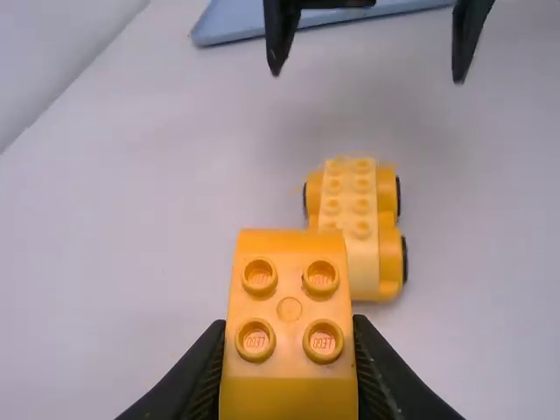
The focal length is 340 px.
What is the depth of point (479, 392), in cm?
15.6
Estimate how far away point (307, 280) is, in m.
0.09
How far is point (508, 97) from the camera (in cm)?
28.4
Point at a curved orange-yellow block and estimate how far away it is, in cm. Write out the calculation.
Position in the image: (290, 307)
Edges: (227, 325), (352, 325)
Size in pixels = 352 - 227 = 125 px
Physical size ≈ 3.1 cm
Distance from the camera = focal length · physical size / size in pixels = 340 · 3.1 / 125 = 8.4 cm
